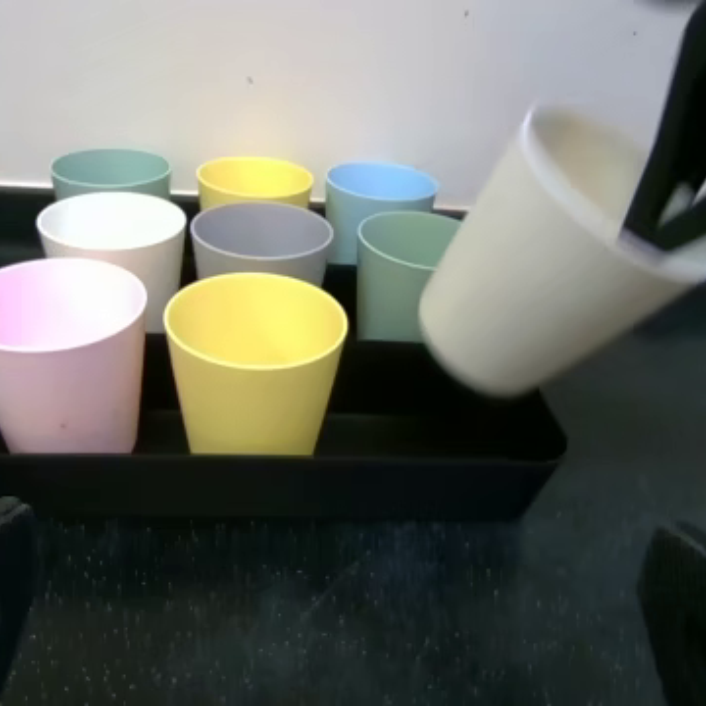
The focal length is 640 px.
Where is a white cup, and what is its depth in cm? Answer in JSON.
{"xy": [544, 275], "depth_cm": 19.3}
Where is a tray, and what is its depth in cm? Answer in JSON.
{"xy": [279, 481], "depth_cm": 26.4}
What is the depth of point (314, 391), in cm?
25.2
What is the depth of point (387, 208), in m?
0.387
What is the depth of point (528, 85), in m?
0.439
